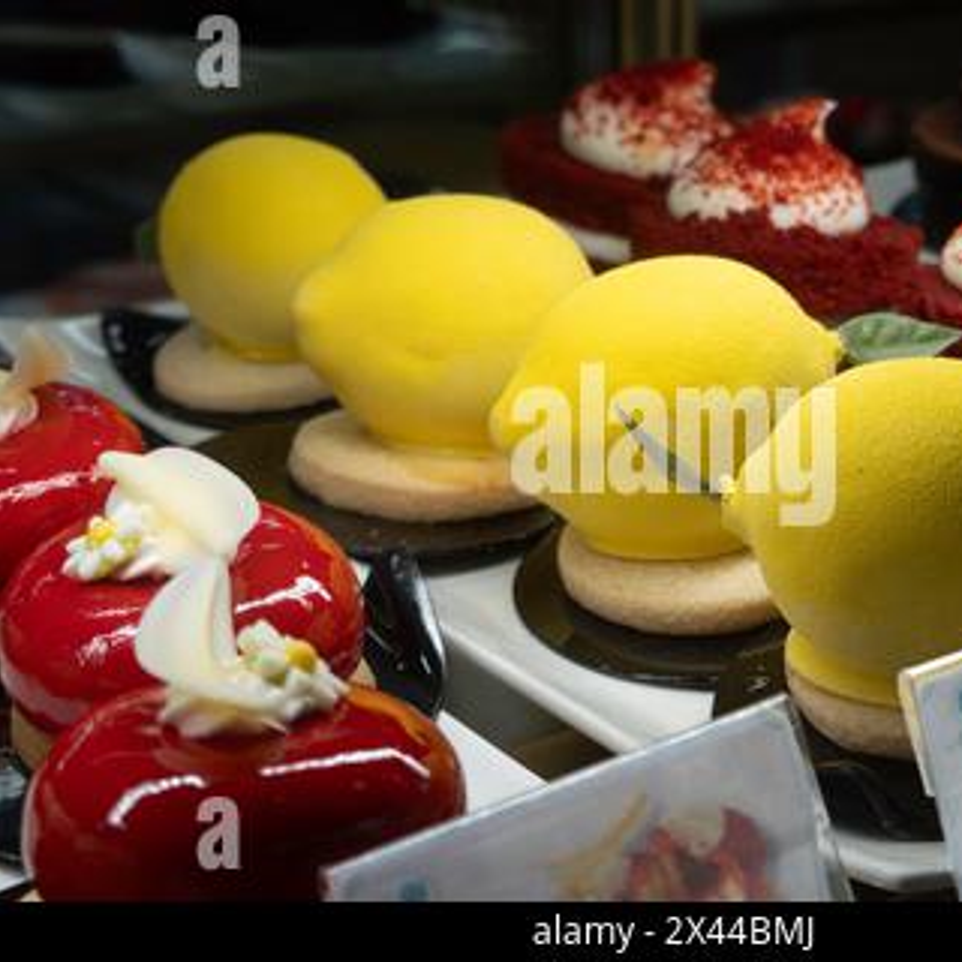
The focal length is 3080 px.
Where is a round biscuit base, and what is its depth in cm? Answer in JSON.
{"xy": [398, 476], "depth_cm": 66.8}
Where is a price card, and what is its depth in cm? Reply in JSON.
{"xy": [632, 831], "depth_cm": 45.7}
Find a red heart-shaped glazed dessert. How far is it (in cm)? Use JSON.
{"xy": [235, 789], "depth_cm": 46.9}
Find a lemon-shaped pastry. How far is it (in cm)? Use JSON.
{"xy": [930, 527], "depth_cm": 53.9}
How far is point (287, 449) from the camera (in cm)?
70.4
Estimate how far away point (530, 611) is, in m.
0.629
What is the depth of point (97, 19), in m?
0.755
